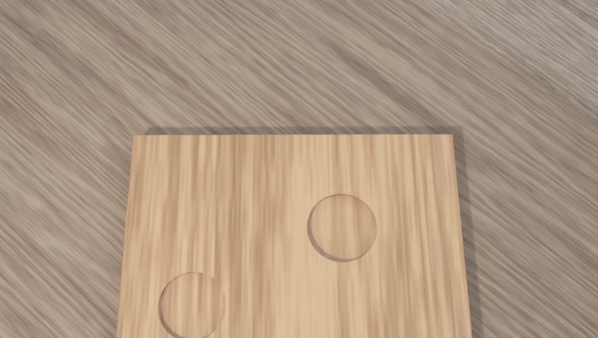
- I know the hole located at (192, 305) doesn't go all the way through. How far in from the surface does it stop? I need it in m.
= 0.003
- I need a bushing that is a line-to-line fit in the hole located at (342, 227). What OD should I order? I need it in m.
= 0.045
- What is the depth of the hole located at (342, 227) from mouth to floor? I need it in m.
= 0.005
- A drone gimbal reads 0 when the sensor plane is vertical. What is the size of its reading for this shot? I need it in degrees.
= 72
